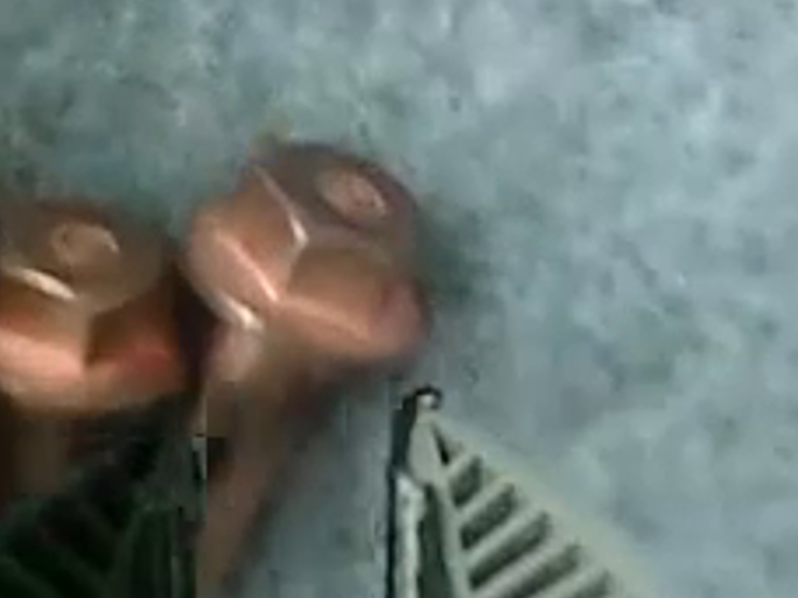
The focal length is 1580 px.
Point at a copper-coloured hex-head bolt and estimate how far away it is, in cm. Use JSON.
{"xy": [61, 316], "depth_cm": 11.7}
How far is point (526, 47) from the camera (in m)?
0.122
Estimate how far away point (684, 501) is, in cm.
13.8
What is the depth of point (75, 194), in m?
0.129
